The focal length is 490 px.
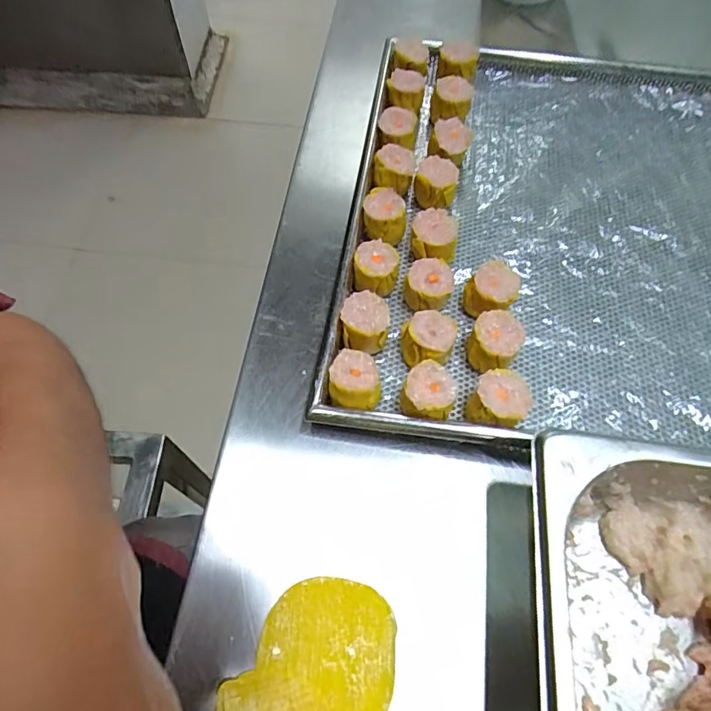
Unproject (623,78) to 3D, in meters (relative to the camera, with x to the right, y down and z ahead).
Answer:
(0.271, -0.281, 0.498)

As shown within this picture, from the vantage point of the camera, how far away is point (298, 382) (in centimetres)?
35.6

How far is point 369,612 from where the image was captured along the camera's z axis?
0.942 ft

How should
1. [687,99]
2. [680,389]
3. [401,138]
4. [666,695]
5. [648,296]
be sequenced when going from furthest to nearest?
1. [687,99]
2. [401,138]
3. [648,296]
4. [680,389]
5. [666,695]

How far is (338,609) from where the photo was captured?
11.30 inches

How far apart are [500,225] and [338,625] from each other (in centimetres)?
33.4

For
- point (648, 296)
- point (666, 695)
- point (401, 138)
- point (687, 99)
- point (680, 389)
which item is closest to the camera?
point (666, 695)

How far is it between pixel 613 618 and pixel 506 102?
1.525 ft

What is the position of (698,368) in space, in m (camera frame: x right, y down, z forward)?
(0.253, 0.010, 0.363)

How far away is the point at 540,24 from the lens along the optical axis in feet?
1.897

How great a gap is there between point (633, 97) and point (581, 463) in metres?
0.425

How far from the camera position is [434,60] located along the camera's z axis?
500mm

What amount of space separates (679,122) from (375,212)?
1.105 feet

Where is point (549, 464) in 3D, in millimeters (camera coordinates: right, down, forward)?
(103, 58, 262)

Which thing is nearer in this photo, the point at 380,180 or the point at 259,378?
the point at 259,378

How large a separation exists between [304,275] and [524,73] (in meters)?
0.330

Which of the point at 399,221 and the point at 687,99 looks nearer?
the point at 399,221

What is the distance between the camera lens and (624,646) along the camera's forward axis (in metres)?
0.280

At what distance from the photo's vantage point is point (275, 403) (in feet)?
1.142

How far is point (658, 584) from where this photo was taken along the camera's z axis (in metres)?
0.283

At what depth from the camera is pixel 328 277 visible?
15.78 inches

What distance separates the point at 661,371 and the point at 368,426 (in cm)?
22.2

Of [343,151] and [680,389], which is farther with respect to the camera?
[343,151]
